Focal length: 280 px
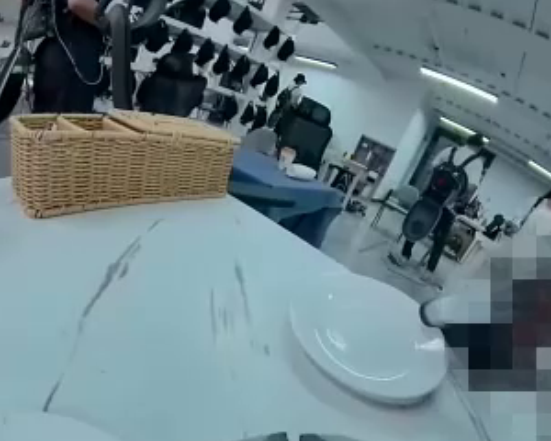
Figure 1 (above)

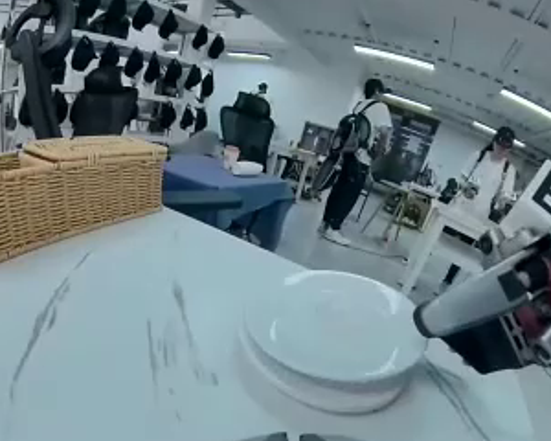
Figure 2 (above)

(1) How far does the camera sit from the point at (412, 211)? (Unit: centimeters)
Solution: Roughly 393.5cm
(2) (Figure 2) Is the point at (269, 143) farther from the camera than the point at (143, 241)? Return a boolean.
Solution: True
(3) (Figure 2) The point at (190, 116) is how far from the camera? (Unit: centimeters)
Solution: Roughly 317.1cm
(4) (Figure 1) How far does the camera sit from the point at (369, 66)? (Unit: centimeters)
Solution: Roughly 453.2cm
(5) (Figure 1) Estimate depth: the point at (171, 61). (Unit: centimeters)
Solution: Roughly 183.4cm
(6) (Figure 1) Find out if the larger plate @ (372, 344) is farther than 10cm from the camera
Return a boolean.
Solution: True
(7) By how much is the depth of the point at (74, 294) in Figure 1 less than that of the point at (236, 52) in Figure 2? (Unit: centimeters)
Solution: 486.0cm
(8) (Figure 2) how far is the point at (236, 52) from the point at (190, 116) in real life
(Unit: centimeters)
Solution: Roughly 270.8cm
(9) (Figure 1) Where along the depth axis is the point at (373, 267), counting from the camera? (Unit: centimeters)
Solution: Roughly 254.9cm
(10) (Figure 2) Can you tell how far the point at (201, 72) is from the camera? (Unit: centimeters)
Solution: Roughly 304.5cm
